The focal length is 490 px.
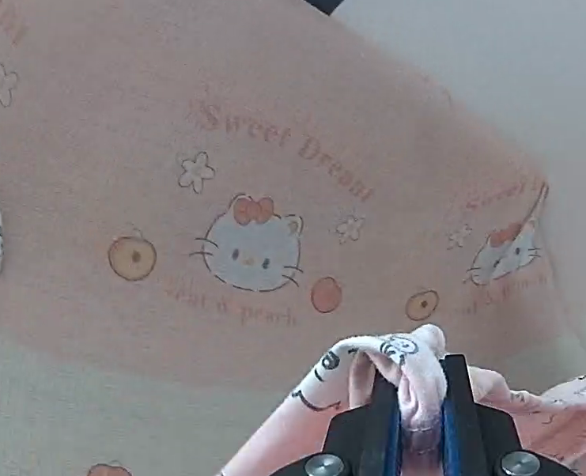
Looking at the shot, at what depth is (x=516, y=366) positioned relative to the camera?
32.43 inches

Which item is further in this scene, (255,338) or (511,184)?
(511,184)

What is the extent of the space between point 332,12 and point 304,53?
0.111 meters

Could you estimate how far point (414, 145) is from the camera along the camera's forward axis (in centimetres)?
80.9

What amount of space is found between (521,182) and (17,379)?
0.958 m

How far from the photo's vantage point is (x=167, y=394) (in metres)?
0.576

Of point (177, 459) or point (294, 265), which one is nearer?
point (177, 459)

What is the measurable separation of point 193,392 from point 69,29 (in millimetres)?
485

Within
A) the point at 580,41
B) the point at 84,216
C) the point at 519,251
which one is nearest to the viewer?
the point at 84,216

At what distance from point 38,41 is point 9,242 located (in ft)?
0.827

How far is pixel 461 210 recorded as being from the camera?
91.9 cm

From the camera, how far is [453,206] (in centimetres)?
91.1

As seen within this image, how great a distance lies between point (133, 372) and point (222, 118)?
0.356m

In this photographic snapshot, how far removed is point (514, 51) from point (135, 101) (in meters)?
0.660

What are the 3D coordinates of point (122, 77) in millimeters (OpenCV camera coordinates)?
(-233, -205, 591)

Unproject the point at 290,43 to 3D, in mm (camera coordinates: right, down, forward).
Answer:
(-14, -273, 654)

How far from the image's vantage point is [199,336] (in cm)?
67.3

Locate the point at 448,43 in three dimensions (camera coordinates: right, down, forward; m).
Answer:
(0.258, -0.345, 0.770)

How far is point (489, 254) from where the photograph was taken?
0.932 meters

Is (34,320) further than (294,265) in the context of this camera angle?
No

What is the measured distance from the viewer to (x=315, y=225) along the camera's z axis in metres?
0.808

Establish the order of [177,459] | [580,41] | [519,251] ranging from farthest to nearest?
1. [519,251]
2. [580,41]
3. [177,459]

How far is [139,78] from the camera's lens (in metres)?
0.598
